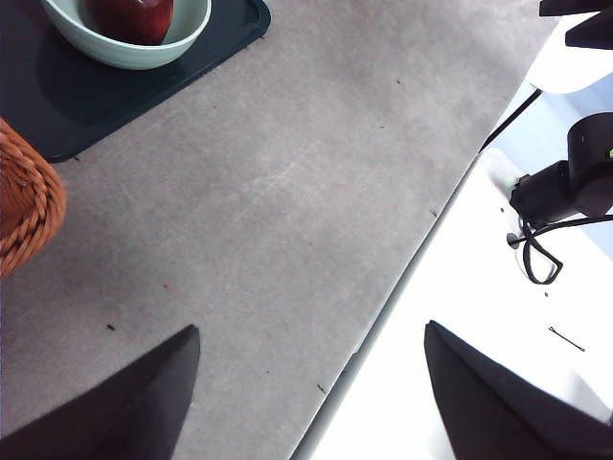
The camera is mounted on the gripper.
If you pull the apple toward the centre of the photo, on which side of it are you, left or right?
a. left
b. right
b

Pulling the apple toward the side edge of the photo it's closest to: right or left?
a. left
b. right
a

